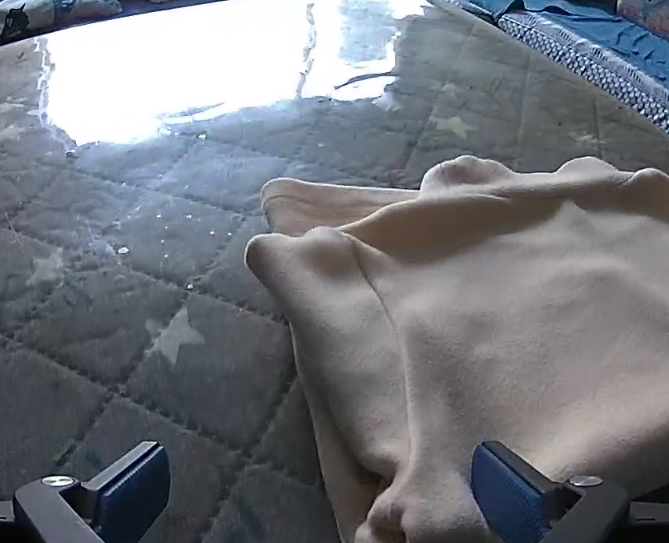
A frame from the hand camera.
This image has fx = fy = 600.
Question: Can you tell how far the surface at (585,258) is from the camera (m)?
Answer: 0.220 m

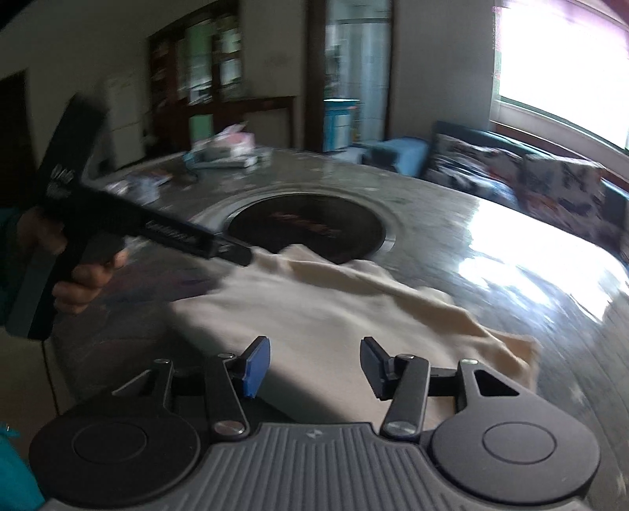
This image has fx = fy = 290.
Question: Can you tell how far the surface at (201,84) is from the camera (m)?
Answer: 3.748 m

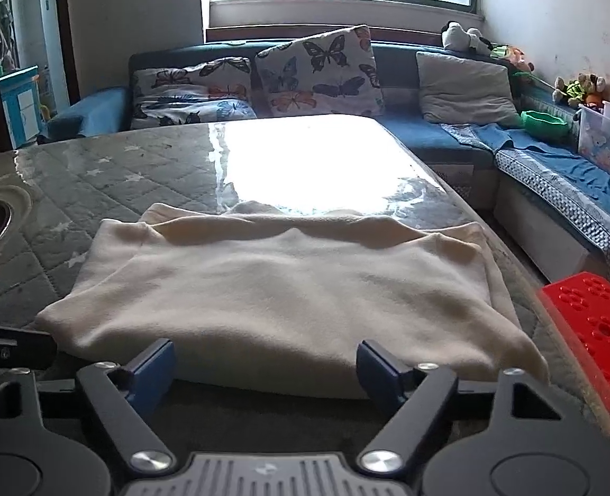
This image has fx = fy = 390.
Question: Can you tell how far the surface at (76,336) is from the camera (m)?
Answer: 0.177 m

